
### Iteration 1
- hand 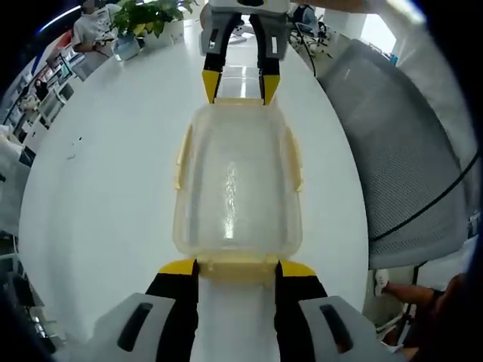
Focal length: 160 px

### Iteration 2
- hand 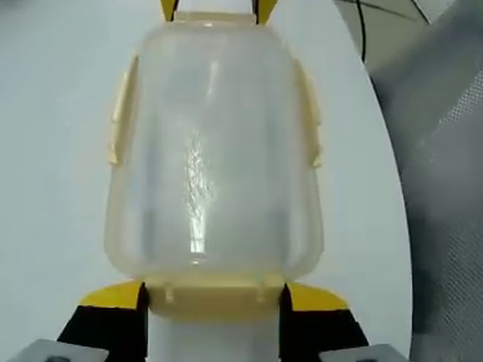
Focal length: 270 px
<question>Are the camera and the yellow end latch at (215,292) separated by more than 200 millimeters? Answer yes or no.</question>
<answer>no</answer>
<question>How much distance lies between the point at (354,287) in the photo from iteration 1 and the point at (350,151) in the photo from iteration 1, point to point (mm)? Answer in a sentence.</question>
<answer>From the point at (354,287) in the photo from iteration 1 to the point at (350,151) in the photo from iteration 1 it is 216 millimeters.</answer>
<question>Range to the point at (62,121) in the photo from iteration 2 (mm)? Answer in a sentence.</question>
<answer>The point at (62,121) in the photo from iteration 2 is at a depth of 228 millimeters.</answer>
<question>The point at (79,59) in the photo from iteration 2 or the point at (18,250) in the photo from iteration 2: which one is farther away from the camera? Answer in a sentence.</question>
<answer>From the camera's viewpoint, the farther of the point at (79,59) in the photo from iteration 2 and the point at (18,250) in the photo from iteration 2 is the point at (79,59) in the photo from iteration 2.</answer>
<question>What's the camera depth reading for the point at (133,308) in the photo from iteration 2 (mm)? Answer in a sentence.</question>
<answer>Looking through the camera, the point at (133,308) in the photo from iteration 2 is about 86 millimeters away.</answer>
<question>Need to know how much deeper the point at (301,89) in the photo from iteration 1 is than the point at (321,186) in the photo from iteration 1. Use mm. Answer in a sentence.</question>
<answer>How much farther the point at (301,89) in the photo from iteration 1 is than the point at (321,186) in the photo from iteration 1 from the camera: 83 millimeters.</answer>
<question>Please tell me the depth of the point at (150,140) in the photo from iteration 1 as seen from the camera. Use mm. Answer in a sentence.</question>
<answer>The point at (150,140) in the photo from iteration 1 lies at roughly 220 millimeters from the camera.</answer>
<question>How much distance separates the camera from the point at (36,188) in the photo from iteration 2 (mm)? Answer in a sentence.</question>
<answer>The image puts the point at (36,188) in the photo from iteration 2 at a depth of 202 millimeters.</answer>
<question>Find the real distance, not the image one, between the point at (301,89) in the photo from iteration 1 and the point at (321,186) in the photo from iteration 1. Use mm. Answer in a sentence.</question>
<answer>Taking depth into account, the point at (301,89) in the photo from iteration 1 and the point at (321,186) in the photo from iteration 1 are 223 millimeters apart.</answer>
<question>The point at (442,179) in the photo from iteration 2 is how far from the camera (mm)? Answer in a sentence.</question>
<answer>Relative to the camera, the point at (442,179) in the photo from iteration 2 sits at a depth of 234 millimeters.</answer>
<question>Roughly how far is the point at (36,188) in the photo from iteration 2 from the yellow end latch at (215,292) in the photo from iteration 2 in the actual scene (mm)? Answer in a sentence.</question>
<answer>The direct distance between the point at (36,188) in the photo from iteration 2 and the yellow end latch at (215,292) in the photo from iteration 2 works out to 204 millimeters.</answer>
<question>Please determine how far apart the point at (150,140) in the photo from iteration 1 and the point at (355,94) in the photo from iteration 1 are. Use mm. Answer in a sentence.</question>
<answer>The distance of the point at (150,140) in the photo from iteration 1 from the point at (355,94) in the photo from iteration 1 is about 415 millimeters.</answer>
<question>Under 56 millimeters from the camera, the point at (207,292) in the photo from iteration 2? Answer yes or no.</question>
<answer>no</answer>
